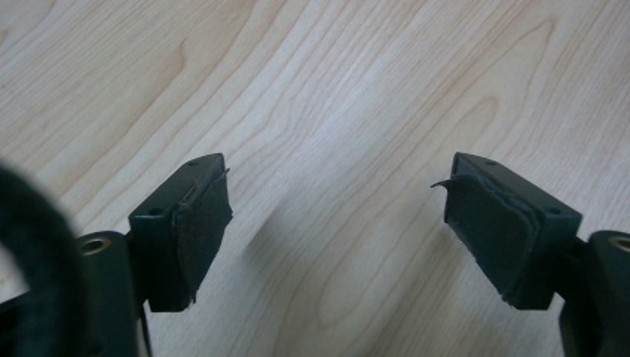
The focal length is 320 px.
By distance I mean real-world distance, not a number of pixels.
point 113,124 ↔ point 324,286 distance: 12 cm
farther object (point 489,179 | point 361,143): point 361,143
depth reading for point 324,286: 10 cm
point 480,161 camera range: 9 cm
